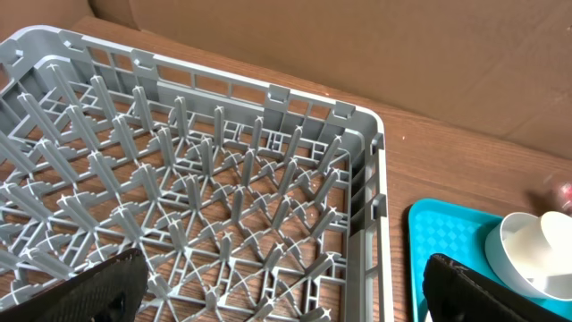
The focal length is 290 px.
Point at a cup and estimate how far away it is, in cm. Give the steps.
Location: (539, 245)
Edges: (536, 218), (543, 276)
Span in pixels = sqrt((543 - 536)^2 + (276 - 218)^2) = 58 px
True span ≈ 7.9 cm
Depth = focal length * true span / span in pixels = 290 * 7.9 / 58 = 39.5 cm
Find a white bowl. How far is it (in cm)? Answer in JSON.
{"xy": [547, 287], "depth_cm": 39.6}
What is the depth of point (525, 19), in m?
0.41
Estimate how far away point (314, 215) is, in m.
0.41
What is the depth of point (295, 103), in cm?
43.7
